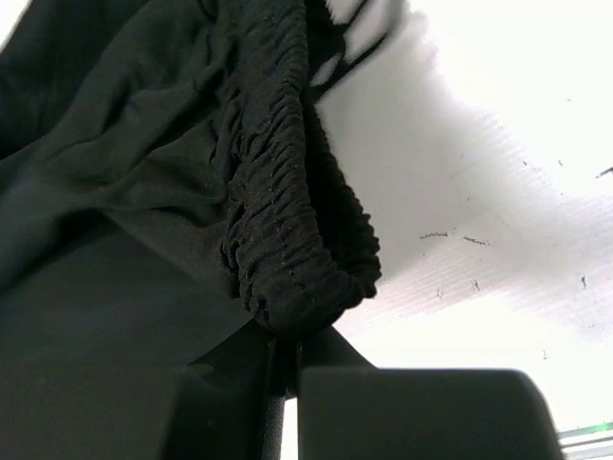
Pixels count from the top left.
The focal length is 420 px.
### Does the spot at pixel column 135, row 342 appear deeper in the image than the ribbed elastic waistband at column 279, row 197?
Yes.

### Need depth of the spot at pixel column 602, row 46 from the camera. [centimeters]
Maybe 16.9 cm.

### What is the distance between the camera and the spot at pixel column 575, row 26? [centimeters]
Maybe 17.1 cm.

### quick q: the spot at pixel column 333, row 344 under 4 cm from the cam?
No.

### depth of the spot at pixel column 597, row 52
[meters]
Roughly 0.170 m.

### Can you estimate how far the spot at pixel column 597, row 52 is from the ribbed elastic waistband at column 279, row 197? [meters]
Looks like 0.154 m.

